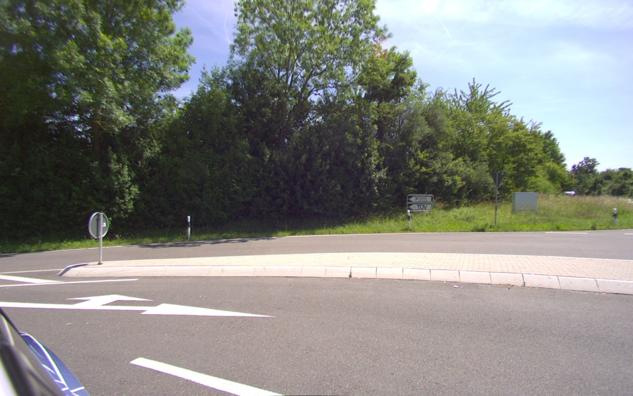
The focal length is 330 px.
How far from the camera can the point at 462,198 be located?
71.1 feet

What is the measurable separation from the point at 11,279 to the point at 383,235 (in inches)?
482

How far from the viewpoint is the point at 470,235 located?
46.2 ft

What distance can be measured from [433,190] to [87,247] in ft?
61.4

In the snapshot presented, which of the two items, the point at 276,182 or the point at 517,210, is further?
the point at 517,210

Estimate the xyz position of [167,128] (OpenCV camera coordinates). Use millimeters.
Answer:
(-7551, -3490, 17272)

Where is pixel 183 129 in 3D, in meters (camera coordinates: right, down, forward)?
(-6.88, -3.52, 17.73)

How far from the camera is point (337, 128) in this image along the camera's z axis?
19117mm

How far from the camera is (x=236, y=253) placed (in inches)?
417

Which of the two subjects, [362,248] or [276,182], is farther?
[276,182]

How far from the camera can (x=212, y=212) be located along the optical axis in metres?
17.1

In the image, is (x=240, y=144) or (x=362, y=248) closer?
(x=362, y=248)

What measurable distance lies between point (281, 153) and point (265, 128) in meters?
1.72

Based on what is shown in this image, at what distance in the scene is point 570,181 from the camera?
55.8m

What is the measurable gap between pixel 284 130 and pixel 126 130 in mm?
8078

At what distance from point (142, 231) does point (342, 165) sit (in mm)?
11239

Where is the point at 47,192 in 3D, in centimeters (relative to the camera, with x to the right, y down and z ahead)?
(-1214, -19, 1515)

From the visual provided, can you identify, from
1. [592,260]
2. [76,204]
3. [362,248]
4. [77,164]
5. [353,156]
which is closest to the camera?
[592,260]

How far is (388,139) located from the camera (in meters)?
20.9

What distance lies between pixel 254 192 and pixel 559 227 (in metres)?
15.3

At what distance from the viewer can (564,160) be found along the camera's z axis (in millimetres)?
57945

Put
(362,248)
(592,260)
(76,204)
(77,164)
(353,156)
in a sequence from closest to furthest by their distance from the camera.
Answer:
(592,260) → (362,248) → (76,204) → (77,164) → (353,156)

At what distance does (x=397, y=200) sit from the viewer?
66.5 feet
